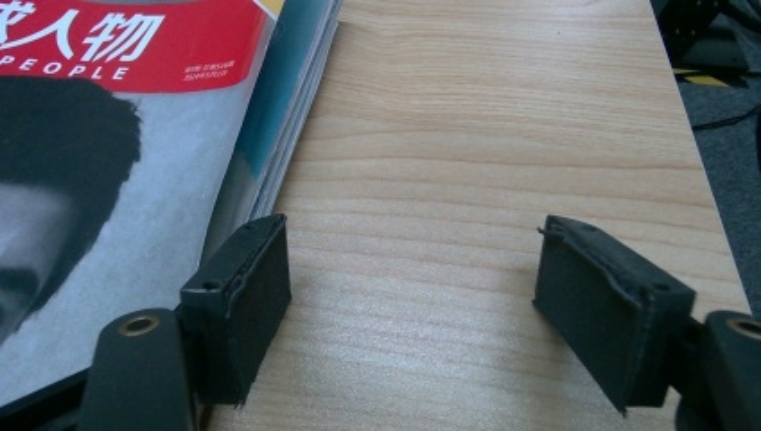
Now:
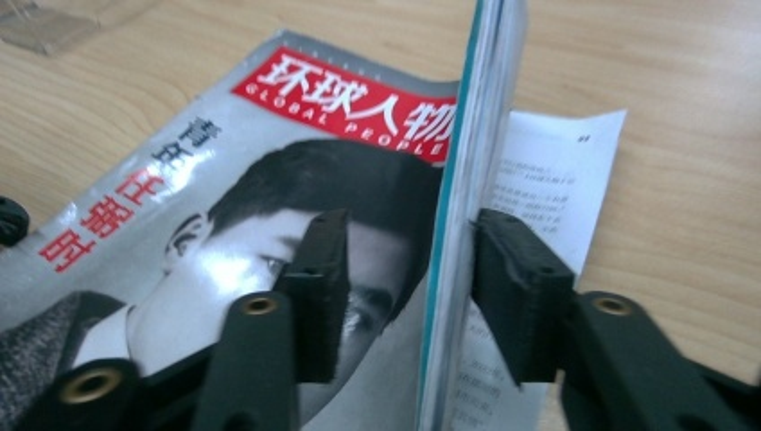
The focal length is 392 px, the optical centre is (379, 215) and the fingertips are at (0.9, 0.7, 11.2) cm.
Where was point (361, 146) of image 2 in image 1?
[20, 79]
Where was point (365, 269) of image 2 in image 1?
[3, 242]
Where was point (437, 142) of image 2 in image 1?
[122, 63]
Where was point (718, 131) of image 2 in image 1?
out of view
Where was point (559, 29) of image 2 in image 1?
out of view
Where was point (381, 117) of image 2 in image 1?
[52, 40]
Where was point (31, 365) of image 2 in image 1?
out of view
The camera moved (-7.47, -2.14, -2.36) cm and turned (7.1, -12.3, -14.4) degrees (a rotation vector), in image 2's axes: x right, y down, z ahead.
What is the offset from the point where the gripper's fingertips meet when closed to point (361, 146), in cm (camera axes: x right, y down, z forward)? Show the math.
In image 1: (20, 79)
Lens distortion: small
Without the rotation = (20, 79) rotated by (-7.1, 12.3, 14.4) degrees = (190, 86)
Disparity in x = 190 - 361 = -171 px
Pixels from centre = 190 - 379 = -189 px
Depth = (focal length * move right - pixels from centre * move ahead) / disparity = (392 * (-7.47) - (-189) * (-2.36)) / (-171) = (-2928.24 - 446.04) / (-171) = -3374.28 / (-171) = 19.7 cm
Right of the camera = (x - centre x) * depth / focal length = (361 - 379) * 19.7 / 392 = -0.9 cm
Down from the camera = (y - centre y) * depth / focal length = (146 - 215) * 19.7 / 392 = -3.5 cm
Offset = (right, down, depth) - fingertips = (-0.9, -3.5, 19.7) - (0.9, 0.7, 11.2) = (-1.8, -4.2, 8.5) cm
Is that point where the fingertips would close? no
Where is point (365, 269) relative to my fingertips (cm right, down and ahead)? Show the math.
In image 1: (3, 242)
Lens distortion: small
Without the rotation = (3, 242) rotated by (-7.1, 12.3, 14.4) degrees = (136, 212)
Disparity in x = 136 - 365 = -229 px
Pixels from centre = 136 - 379 = -243 px
Depth = (focal length * move right - pixels from centre * move ahead) / disparity = (392 * (-7.47) - (-243) * (-2.36)) / (-229) = (-2928.24 - 573.48) / (-229) = -3501.72 / (-229) = 15.3 cm
Right of the camera = (x - centre x) * depth / focal length = (365 - 379) * 15.3 / 392 = -0.5 cm
Down from the camera = (y - centre y) * depth / focal length = (269 - 215) * 15.3 / 392 = 2.1 cm
Offset = (right, down, depth) - fingertips = (-0.5, 2.1, 15.3) - (0.9, 0.7, 11.2) = (-1.4, 1.4, 4.1) cm
Is that point where the fingertips would close? no
